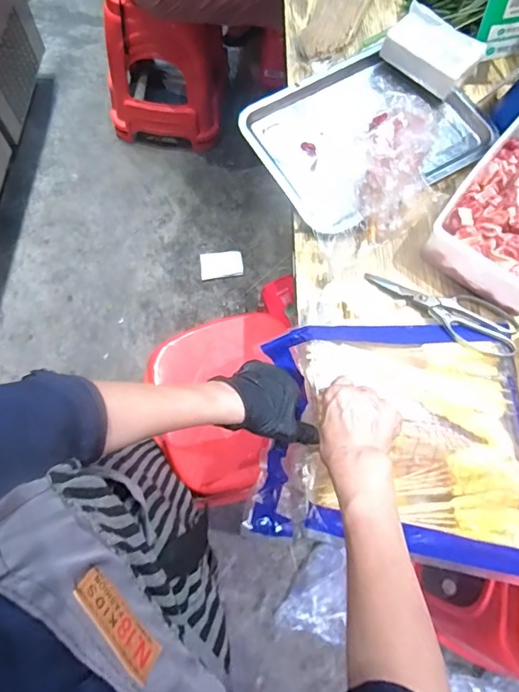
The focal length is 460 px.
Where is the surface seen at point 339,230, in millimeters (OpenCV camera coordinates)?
(108, -173, 652)

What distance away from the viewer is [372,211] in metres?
0.638

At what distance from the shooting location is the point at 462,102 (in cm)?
70.0

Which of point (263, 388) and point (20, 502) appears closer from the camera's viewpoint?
point (20, 502)

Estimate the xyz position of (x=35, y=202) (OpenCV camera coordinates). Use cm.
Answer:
(-70.3, -45.7, 130.6)

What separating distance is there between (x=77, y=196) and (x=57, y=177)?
9.6 cm

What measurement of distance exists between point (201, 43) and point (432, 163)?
0.771 m

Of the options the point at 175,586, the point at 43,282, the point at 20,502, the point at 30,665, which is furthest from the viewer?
the point at 43,282

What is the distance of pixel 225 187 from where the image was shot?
1.370m

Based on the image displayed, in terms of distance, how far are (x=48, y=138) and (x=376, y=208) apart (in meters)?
1.229

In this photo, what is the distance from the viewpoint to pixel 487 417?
1.948ft

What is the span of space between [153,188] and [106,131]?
26.0 centimetres

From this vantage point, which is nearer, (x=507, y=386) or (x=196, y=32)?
(x=507, y=386)

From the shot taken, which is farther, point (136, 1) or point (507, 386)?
point (136, 1)

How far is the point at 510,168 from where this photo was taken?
659 mm

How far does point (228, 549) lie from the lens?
3.998 feet

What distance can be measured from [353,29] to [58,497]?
813mm

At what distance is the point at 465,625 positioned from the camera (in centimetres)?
95.4

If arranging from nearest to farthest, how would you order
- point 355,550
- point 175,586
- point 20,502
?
point 20,502, point 355,550, point 175,586

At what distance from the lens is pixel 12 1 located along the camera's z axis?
3.560ft

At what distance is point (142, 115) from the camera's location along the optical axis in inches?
49.32

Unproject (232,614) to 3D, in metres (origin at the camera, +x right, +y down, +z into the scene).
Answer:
(-0.077, 0.582, 1.184)

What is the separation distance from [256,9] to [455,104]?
53.2 centimetres
